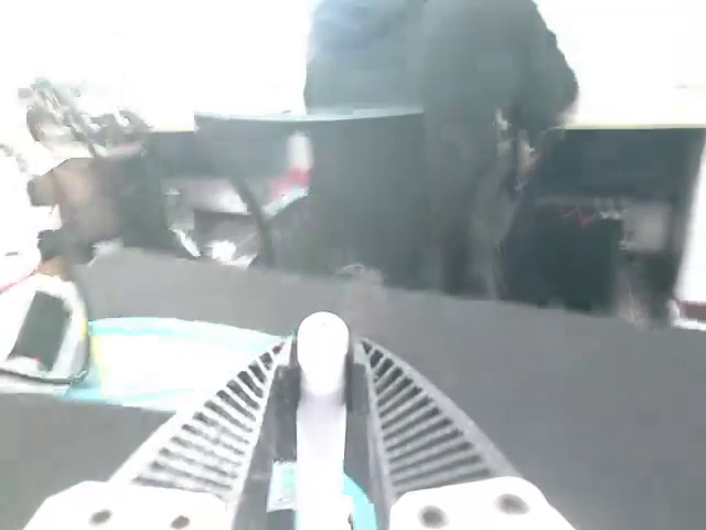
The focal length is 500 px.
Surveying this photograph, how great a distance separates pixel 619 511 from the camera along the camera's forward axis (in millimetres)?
296

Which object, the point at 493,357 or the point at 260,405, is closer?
the point at 260,405

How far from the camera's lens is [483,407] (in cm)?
37.5

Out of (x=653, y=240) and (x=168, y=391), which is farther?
(x=653, y=240)

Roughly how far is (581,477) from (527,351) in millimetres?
118

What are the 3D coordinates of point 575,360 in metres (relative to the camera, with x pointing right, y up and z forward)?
(0.183, -0.082, 0.402)

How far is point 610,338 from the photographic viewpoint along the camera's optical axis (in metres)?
0.417

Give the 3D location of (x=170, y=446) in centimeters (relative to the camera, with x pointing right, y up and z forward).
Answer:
(-3.1, -3.3, 8.9)

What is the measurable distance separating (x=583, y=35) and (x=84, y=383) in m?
1.338

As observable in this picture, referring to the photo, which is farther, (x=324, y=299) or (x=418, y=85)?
(x=418, y=85)

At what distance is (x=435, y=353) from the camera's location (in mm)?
433

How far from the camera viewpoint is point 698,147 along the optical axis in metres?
1.137

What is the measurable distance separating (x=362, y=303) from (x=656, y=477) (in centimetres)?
28.5

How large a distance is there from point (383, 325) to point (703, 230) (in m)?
1.189

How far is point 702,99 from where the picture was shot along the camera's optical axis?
4.005 feet

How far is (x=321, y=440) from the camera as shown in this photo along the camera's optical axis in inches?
5.29

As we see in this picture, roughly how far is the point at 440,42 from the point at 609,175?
70.3 cm

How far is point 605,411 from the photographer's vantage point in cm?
35.6

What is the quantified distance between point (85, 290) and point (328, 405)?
0.597 meters

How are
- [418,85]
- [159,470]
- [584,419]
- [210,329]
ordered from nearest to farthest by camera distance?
[159,470] < [584,419] < [210,329] < [418,85]

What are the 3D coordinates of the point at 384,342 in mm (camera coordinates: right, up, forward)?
(34, -77, 456)

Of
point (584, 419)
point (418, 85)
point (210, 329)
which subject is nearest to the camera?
point (584, 419)

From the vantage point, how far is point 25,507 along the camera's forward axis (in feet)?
1.174
